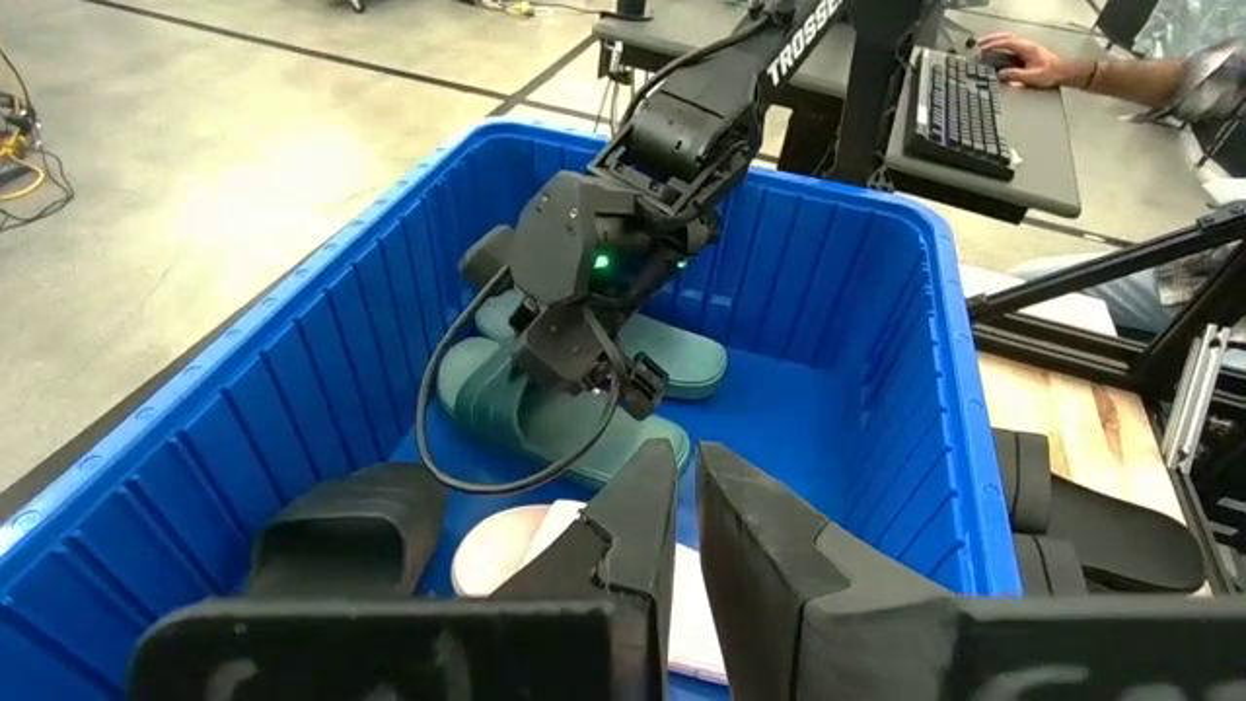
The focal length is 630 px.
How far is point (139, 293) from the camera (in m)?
1.802
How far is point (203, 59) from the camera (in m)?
2.939
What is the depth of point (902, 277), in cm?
55.4
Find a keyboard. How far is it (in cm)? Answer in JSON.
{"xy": [954, 137], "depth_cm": 91.2}
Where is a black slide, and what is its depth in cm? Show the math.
Position in the image: (347, 544)
Opposite edges: (264, 531), (441, 528)
Span in pixels = sqrt((441 - 264)**2 + (531 - 528)**2) = 177 px
True span ~ 10.4 cm
Distance from the camera = focal length * true span / span in pixels = 630 * 10.4 / 177 = 37.0 cm
